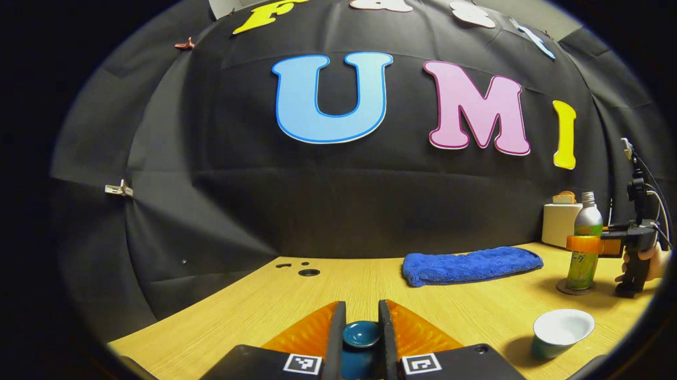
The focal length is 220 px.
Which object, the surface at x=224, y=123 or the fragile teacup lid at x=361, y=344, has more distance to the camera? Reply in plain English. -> The surface at x=224, y=123 lies farther out.
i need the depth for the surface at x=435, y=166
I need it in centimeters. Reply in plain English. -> It's about 54.3 cm away.
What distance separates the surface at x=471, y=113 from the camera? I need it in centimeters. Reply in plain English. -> Somewhere near 49.8 cm.
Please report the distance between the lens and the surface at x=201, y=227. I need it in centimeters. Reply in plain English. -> I'd estimate 54.2 cm.
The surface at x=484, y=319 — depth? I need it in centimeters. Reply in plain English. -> Roughly 20.1 cm.
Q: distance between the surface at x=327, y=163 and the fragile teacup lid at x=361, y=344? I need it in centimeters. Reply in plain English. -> Somewhere around 50.5 cm.
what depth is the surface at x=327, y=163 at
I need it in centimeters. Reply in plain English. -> Roughly 56.2 cm.
